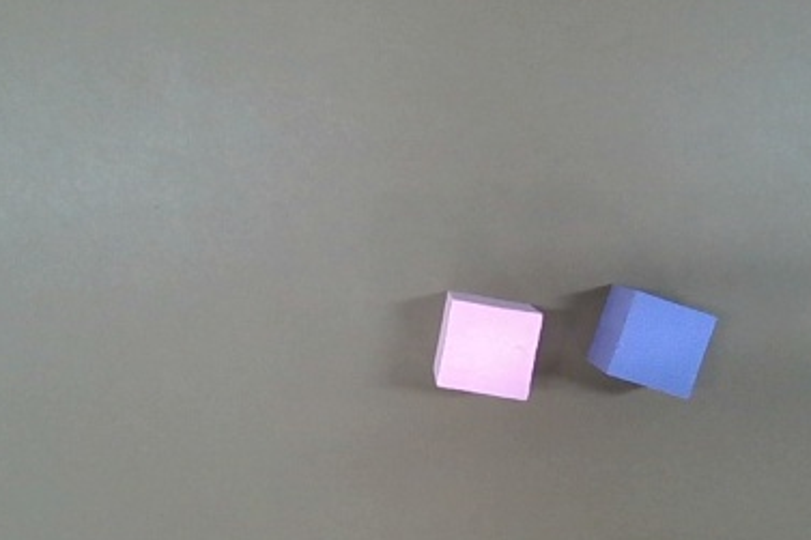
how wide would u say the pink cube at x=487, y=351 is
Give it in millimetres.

65 mm

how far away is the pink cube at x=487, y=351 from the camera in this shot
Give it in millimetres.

560 mm

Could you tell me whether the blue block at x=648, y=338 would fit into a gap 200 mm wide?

yes

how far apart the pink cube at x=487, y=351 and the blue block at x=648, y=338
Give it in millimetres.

110 mm

